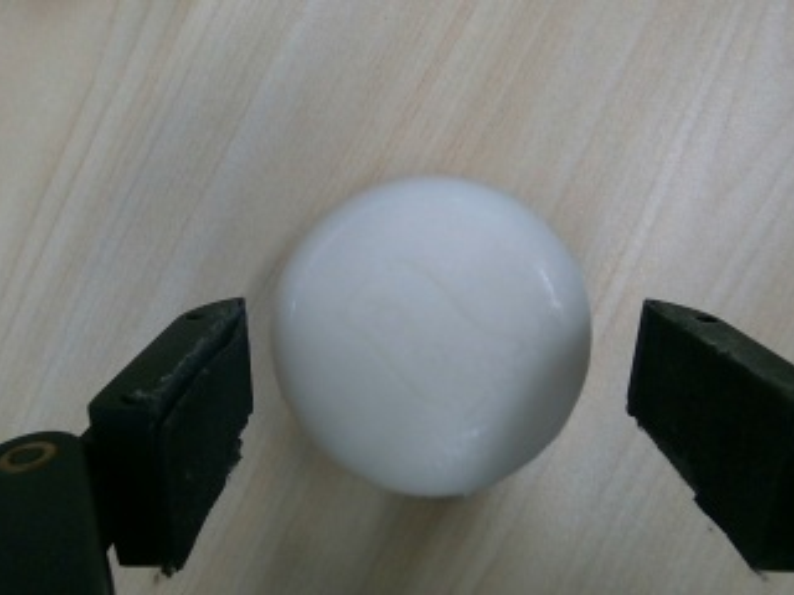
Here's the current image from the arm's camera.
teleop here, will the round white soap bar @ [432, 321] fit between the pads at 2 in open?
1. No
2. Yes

1

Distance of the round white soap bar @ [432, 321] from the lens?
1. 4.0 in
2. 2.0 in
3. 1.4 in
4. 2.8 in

1

